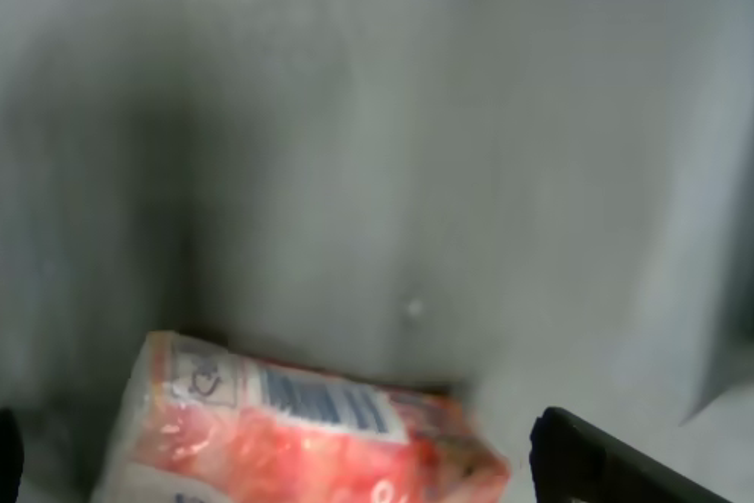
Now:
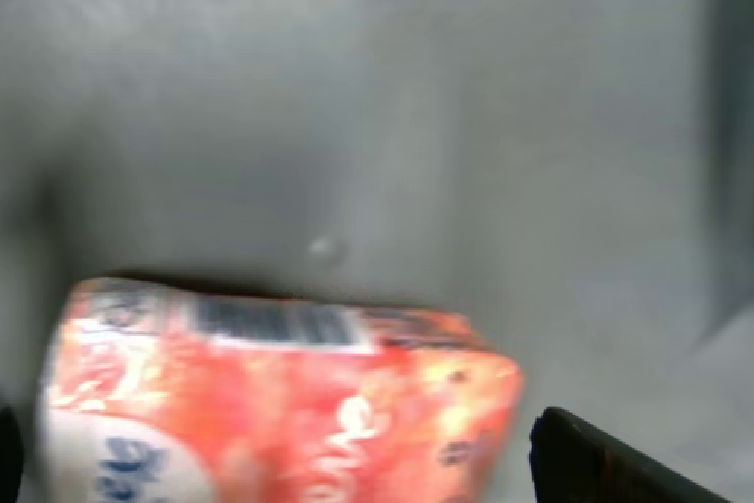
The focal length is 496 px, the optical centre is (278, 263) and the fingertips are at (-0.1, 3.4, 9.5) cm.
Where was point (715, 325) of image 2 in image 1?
[688, 416]
